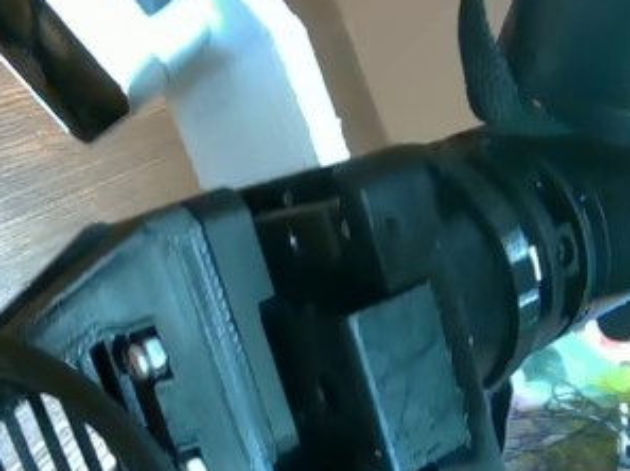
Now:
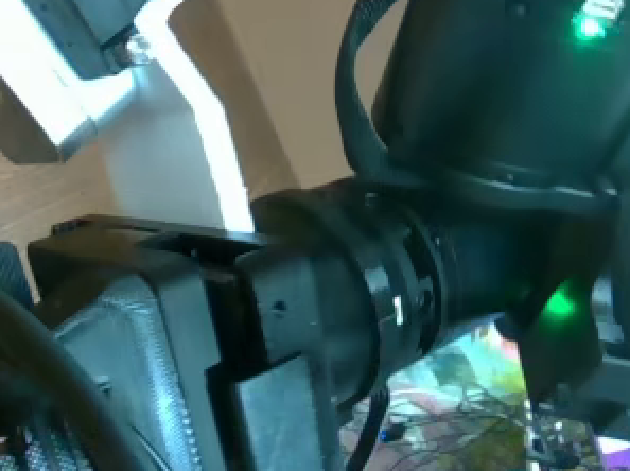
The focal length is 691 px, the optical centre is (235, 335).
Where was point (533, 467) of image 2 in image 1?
out of view
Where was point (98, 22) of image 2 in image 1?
out of view
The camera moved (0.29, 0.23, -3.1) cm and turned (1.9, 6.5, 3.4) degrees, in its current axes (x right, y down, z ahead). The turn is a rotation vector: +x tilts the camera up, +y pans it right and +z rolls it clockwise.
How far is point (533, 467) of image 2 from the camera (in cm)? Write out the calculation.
Match in image 1: out of view, so can't triangulate
Estimated depth ≈ 218.3 cm
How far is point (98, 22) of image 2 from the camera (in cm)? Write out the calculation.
Match in image 1: out of view, so can't triangulate
Estimated depth ≈ 12.6 cm
